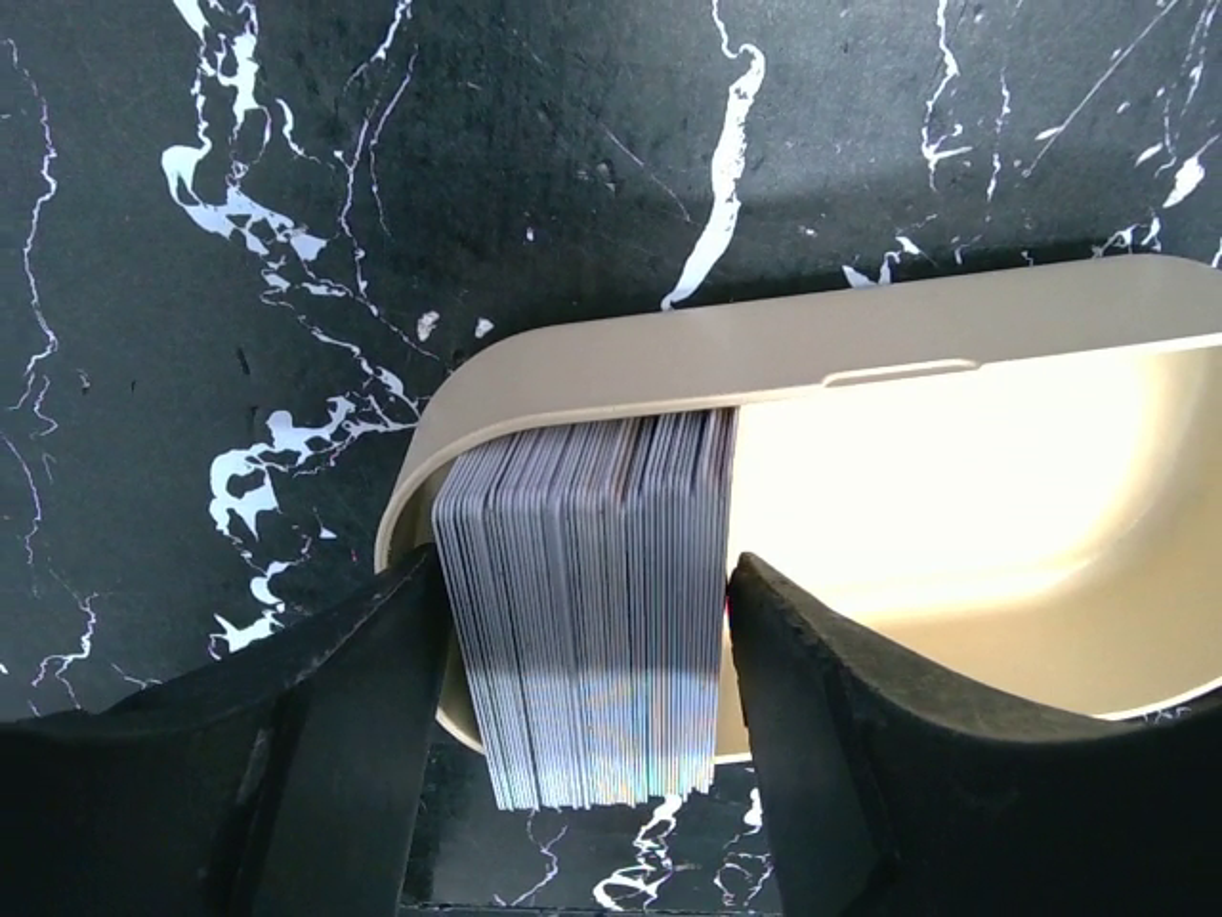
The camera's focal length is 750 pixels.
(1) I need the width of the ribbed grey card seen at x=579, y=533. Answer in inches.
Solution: That'd be about 1.8 in.
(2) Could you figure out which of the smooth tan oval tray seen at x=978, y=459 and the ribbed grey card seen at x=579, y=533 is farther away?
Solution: Probably the smooth tan oval tray.
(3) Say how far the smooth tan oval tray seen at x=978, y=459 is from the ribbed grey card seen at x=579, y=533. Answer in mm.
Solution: Roughly 110 mm.
